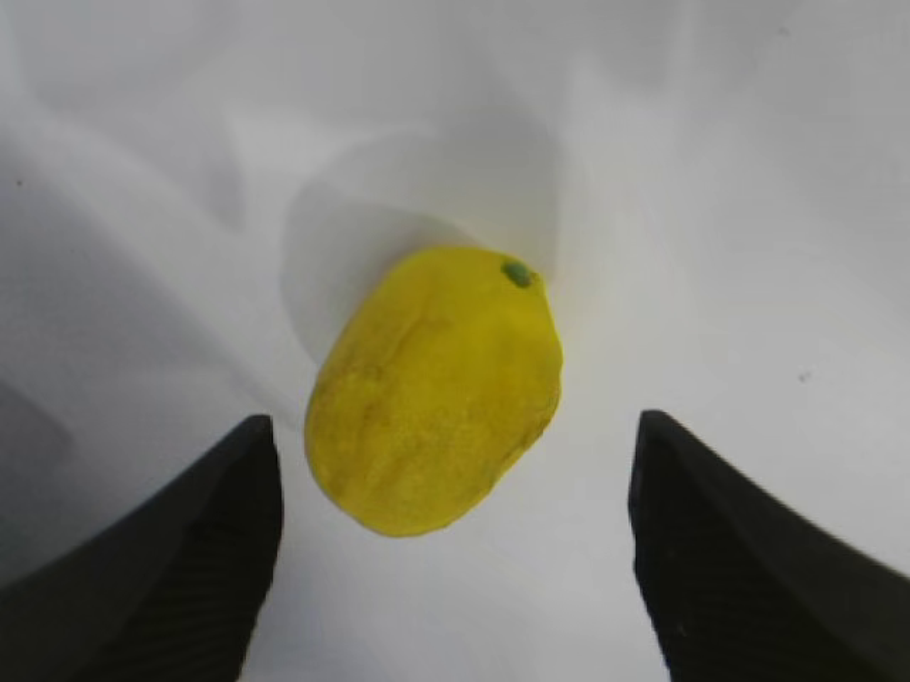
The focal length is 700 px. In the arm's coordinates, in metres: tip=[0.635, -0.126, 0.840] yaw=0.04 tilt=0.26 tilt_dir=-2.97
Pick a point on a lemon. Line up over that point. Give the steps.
Lemon: at (437, 384)
Spot straight below the gripper: (460, 435)
Gap right in the image: about -0.006 m
Gap up in the image: about 0.009 m
Image right, in the arm's axes = (cos(yaw), sin(yaw)) = (cos(0.04), sin(0.04)) = (0.999, 0.040)
Image up, in the arm's axes = (-sin(yaw), cos(yaw)) = (-0.040, 0.999)
Move = gap right * image right + gap up * image up = -0.006 * (0.999, 0.040) + 0.009 * (-0.040, 0.999) = (-0.006, 0.009) m
New position = tip + move = (0.635, -0.126) + (-0.006, 0.009) = (0.629, -0.117) m
Length of the move = sqrt((-0.006)^2 + 0.009^2) = 0.011 m
Lined up before the move (within 0.02 m)? 0.011 < 0.02, so yes
